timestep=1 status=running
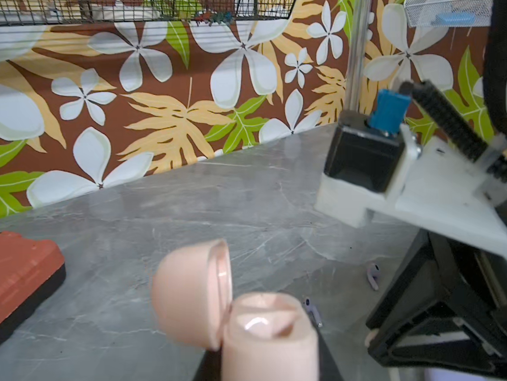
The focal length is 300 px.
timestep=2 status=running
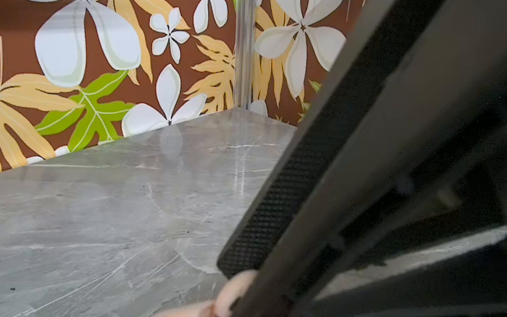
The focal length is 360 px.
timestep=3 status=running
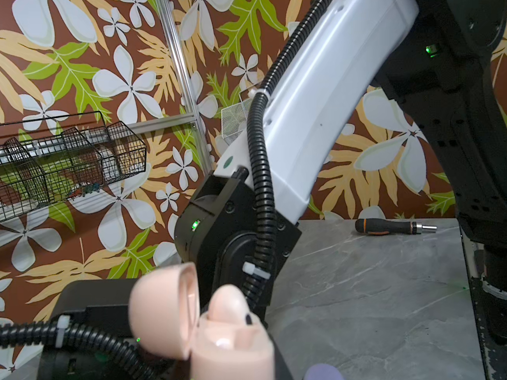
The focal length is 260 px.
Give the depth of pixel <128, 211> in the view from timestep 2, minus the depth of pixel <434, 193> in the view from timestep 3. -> -19.7 centimeters
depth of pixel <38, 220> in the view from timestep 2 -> Approx. 45.6 centimeters
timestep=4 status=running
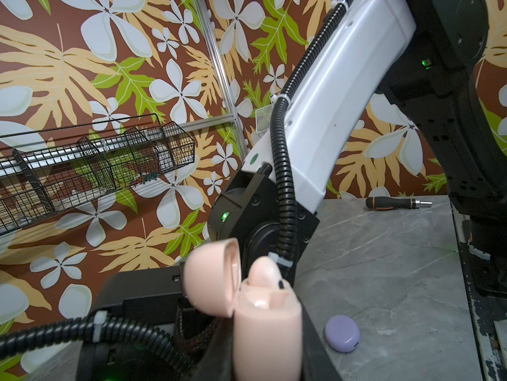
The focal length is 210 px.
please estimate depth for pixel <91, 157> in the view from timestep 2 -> Approx. 62.3 centimeters
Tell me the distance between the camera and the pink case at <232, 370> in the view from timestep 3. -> Approx. 5.4 centimeters
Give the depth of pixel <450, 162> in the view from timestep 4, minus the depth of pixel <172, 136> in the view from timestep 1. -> -40.4 centimeters
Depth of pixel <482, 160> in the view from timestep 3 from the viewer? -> Approx. 27.7 centimeters
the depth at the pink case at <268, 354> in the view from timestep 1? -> Approx. 6.0 centimeters
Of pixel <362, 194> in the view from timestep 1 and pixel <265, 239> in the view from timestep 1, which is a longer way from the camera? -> Pixel <265, 239> in the view from timestep 1
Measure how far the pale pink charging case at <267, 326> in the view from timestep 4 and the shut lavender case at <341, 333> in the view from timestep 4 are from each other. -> Approx. 32.1 centimeters
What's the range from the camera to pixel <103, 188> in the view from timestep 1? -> Approx. 63.1 centimeters
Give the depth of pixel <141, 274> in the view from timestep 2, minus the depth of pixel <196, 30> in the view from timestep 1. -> -22.2 centimeters
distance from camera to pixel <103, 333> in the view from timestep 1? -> Approx. 33.6 centimeters
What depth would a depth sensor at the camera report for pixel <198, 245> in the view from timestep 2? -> Approx. 43.2 centimeters
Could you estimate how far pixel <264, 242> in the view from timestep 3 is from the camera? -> Approx. 14.4 centimeters
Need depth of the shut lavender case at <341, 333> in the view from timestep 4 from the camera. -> Approx. 30.4 centimeters
